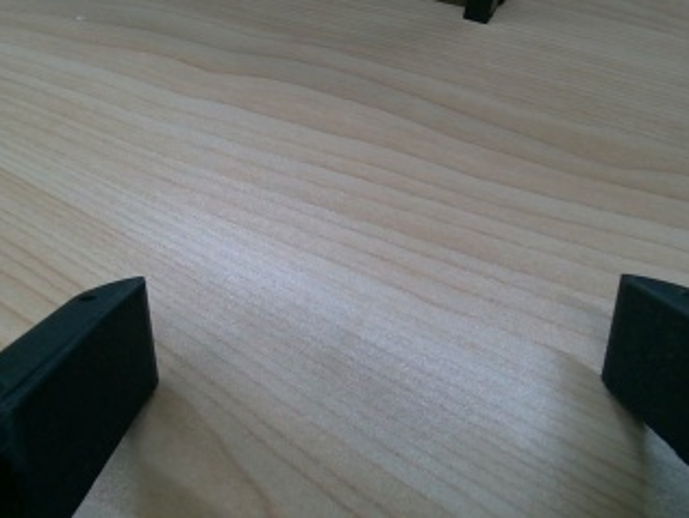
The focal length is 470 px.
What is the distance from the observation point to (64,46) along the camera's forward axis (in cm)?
13.8

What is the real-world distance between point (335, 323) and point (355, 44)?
3.77 inches

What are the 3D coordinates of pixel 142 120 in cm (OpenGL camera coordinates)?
(-5.0, 3.4, -11.6)

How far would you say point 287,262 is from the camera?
0.298 ft

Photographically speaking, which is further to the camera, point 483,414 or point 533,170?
point 533,170

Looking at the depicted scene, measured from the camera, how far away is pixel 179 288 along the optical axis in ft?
0.285

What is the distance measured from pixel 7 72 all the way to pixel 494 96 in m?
0.135

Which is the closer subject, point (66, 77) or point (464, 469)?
point (464, 469)

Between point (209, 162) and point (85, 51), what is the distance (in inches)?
2.64

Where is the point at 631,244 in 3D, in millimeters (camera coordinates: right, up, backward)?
(58, 3, -96)

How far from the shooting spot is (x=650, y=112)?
0.409 ft

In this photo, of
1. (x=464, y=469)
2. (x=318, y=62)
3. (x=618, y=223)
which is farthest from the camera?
(x=318, y=62)

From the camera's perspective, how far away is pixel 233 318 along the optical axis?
0.273ft

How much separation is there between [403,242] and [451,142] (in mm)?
35

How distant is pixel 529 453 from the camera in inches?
2.78

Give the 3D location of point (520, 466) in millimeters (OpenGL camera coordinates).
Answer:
(26, -30, -70)

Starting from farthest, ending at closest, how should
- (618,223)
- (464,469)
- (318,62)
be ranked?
(318,62) > (618,223) > (464,469)

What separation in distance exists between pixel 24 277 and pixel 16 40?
98 millimetres

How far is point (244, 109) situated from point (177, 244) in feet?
0.148

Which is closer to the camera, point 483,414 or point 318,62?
point 483,414

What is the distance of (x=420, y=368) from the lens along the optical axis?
79mm

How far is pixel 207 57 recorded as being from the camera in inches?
5.39

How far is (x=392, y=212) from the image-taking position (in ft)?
0.326
